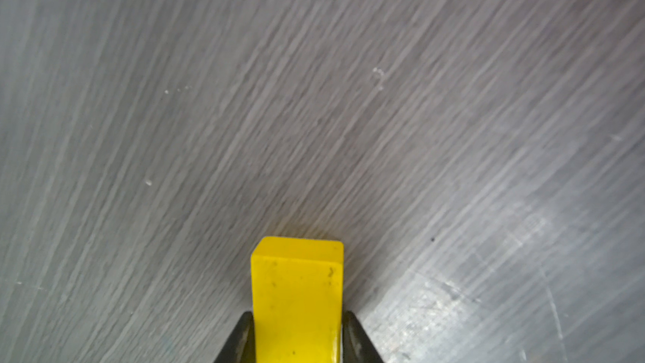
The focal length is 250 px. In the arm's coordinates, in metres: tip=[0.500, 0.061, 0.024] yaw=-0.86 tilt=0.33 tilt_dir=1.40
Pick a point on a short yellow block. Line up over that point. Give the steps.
Short yellow block: pixel (296, 268)
Spot straight below the gripper: (306, 323)
Error right in the image ≈ -0.002 m
Error up in the image ≈ 0.025 m
Image right, in the arm's axes = (cos(yaw), sin(yaw)) = (cos(-0.86), sin(-0.86)) = (0.652, -0.758)
Image up, in the arm's axes = (-sin(yaw), cos(yaw)) = (0.758, 0.652)
Move = error right × image right + error up × image up = -0.002 × (0.652, -0.758) + 0.025 × (0.758, 0.652) = (0.018, 0.018) m
New position = tip + move = (0.500, 0.061) + (0.018, 0.018) = (0.518, 0.079) m
Length of the move = √(0.018² + 0.018²) = 0.025 m
Lined up already (within 0.02 m)? 0.025 ≥ 0.02, so no
